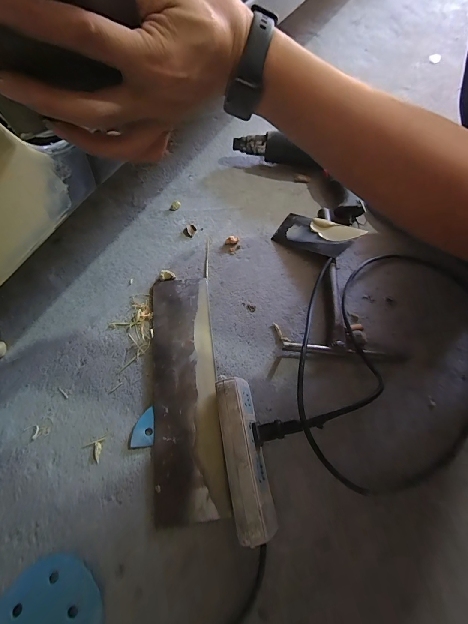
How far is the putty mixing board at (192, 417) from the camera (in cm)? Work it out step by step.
Endpoints: (184, 279), (191, 524)
Physical size: about 35.2 cm
Size in the image = sqrt((191 - 184)^2 + (524 - 279)^2) = 245 px
Focal length: about 280 px
Depth = focal length * physical size / size in the image = 280 * 35.2 / 245 = 40.2 cm
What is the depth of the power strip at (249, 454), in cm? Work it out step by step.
Endpoints: (227, 377), (261, 546)
Physical size: about 20.9 cm
Size in the image = sqrt((261 - 227)^2 + (546 - 377)^2) = 172 px
Depth = focal length * physical size / size in the image = 280 * 20.9 / 172 = 34.0 cm
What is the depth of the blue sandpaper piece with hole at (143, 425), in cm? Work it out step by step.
Endpoints: (150, 406), (150, 447)
Physical size: about 5.6 cm
Size in the image = 447 - 406 = 41 px
Depth = focal length * physical size / size in the image = 280 * 5.6 / 41 = 38.2 cm
